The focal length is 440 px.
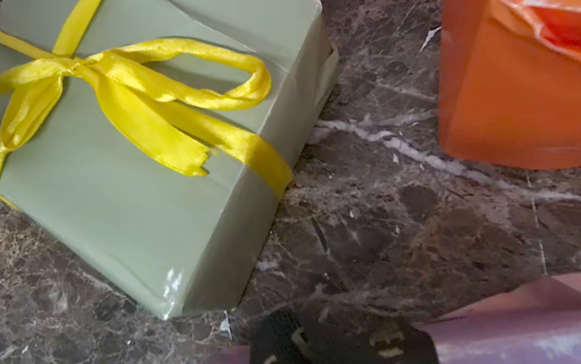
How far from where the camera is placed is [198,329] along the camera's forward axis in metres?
0.221

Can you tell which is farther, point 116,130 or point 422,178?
point 422,178

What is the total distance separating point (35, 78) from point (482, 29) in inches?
7.10

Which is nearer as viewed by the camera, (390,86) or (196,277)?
(196,277)

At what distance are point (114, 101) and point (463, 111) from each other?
13.9cm

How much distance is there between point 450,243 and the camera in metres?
0.208

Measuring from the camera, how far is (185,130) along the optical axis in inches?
6.83

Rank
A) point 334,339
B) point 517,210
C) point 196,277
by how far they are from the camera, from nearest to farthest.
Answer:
point 334,339
point 196,277
point 517,210

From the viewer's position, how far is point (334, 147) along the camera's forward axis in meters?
0.232

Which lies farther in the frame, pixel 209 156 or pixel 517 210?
pixel 517 210

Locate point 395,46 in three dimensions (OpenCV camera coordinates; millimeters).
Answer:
(56, -69, 239)

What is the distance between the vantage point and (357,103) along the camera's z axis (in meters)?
0.235

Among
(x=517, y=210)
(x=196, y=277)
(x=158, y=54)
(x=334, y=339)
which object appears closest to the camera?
(x=334, y=339)

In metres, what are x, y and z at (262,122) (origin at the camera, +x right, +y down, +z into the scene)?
(-0.012, -0.023, 0.174)

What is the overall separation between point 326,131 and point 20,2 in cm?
17.5

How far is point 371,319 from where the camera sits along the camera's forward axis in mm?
206

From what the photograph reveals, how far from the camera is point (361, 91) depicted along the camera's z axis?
0.776 ft

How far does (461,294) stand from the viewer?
7.94 inches

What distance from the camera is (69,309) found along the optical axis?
237 mm

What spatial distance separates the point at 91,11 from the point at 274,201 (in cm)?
12.4

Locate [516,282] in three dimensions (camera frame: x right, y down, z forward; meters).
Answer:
(0.094, 0.038, 0.199)

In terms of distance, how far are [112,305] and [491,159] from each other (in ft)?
0.648

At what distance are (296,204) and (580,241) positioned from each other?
0.403 feet
